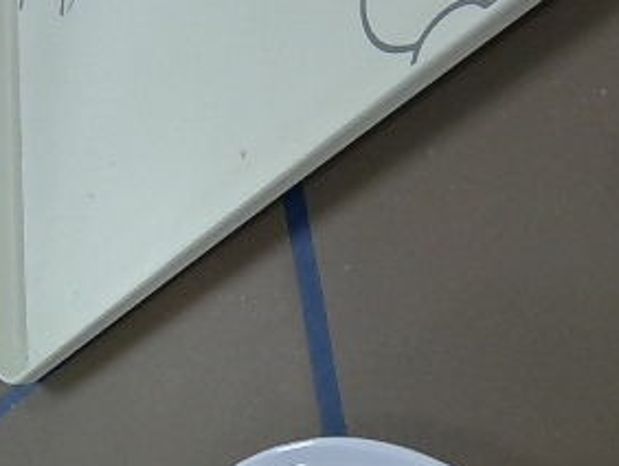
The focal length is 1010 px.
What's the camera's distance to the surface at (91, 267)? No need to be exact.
43 cm
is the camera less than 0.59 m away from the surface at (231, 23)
Yep
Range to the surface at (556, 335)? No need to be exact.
25 cm
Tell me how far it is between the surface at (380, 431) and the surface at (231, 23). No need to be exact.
18 cm
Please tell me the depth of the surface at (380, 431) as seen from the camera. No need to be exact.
28 cm
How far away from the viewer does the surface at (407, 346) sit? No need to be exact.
28 cm
